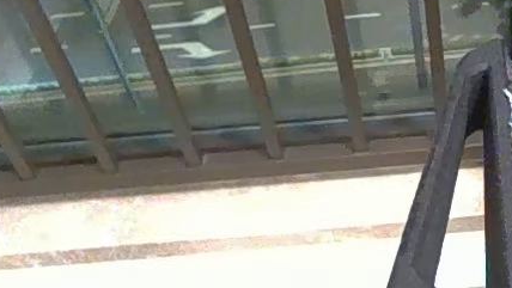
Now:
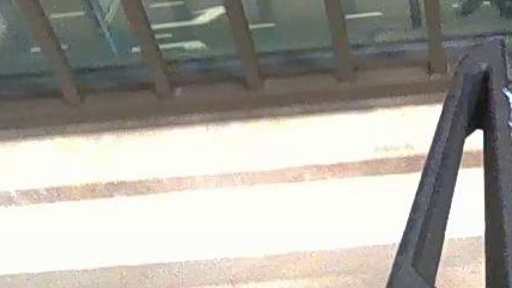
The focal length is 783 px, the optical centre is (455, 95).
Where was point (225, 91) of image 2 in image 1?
[247, 159]
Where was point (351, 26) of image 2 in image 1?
[362, 100]
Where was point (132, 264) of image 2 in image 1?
out of view
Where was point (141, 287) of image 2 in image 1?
out of view
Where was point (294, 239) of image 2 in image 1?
out of view
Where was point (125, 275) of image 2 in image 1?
out of view
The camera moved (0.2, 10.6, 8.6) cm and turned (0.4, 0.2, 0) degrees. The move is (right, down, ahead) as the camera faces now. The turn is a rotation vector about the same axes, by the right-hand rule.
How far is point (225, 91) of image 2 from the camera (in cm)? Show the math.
Same point in image 1: (247, 159)
Lens distortion: small
With the camera's turn undone = (247, 159) rotated by (-0.4, -0.2, 0) degrees = (244, 165)
Disparity in y = 165 - 91 = 74 px
Pixels from centre = 165 - 95 = 70 px
Depth = (focal length * move down - pixels from centre * move ahead) / disparity = (783 * 10.6 - 70 * 8.6) / 74 = (8299.8 - 602) / 74 = 7697.8 / 74 = 104.0 cm
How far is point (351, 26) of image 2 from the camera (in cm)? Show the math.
Same point in image 1: (362, 100)
Lens distortion: small
With the camera's turn undone = (362, 100) rotated by (-0.4, -0.2, 0) degrees = (359, 105)
Disparity in y = 105 - 26 = 79 px
Pixels from centre = 105 - 95 = 10 px
Depth = (focal length * move down - pixels from centre * move ahead) / disparity = (783 * 10.6 - 10 * 8.6) / 79 = (8299.8 - 86) / 79 = 8213.8 / 79 = 104.0 cm
